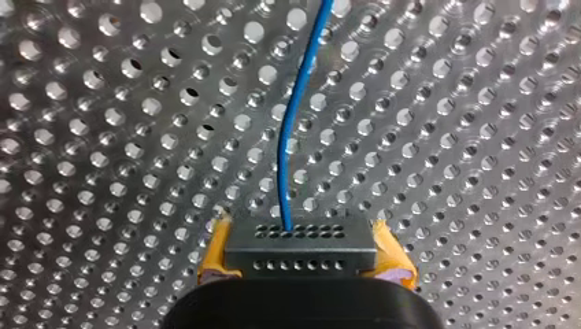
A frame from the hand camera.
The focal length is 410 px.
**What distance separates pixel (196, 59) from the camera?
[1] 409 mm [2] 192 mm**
2

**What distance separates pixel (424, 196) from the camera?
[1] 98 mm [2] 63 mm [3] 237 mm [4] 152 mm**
3

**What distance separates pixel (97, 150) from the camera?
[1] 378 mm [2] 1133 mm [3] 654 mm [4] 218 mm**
4

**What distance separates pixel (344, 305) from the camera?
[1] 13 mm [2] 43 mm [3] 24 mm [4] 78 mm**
4

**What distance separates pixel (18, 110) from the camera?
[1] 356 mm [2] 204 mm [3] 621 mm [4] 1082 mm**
2

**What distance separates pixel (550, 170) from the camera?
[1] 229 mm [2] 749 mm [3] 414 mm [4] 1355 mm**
1

